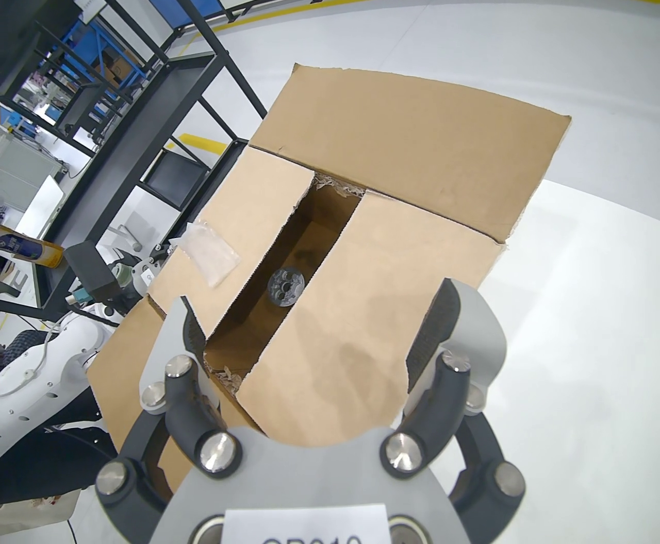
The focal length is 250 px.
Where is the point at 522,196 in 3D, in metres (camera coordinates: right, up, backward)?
(0.158, 0.064, -0.180)

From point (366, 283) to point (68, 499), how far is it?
190.7cm

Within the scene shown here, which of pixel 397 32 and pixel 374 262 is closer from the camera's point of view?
pixel 374 262

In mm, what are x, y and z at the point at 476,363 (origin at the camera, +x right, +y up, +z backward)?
(49, -27, -75)

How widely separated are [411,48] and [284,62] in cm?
101.2

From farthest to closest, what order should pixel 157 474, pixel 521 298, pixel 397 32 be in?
1. pixel 397 32
2. pixel 521 298
3. pixel 157 474

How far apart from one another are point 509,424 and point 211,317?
356 mm

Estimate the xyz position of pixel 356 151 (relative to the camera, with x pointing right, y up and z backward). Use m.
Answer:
(0.039, 0.134, -0.258)

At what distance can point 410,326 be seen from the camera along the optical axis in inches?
7.76

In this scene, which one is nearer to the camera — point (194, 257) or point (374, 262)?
point (374, 262)

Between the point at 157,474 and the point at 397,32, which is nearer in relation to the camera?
the point at 157,474

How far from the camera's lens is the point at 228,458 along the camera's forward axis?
0.054m

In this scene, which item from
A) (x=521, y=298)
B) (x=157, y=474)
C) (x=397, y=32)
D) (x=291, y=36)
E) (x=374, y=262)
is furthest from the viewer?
(x=291, y=36)

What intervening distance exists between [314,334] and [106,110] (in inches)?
144.13

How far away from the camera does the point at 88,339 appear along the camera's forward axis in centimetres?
34.6

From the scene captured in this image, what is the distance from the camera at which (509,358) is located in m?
0.281

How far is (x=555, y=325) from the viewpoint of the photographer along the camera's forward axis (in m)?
0.269

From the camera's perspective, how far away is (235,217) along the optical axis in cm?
31.7

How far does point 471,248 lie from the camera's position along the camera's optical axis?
190 mm

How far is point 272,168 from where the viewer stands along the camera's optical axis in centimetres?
30.9

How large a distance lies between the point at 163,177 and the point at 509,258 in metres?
2.114

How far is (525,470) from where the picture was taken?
24.5cm

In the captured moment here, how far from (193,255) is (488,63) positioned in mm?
1641
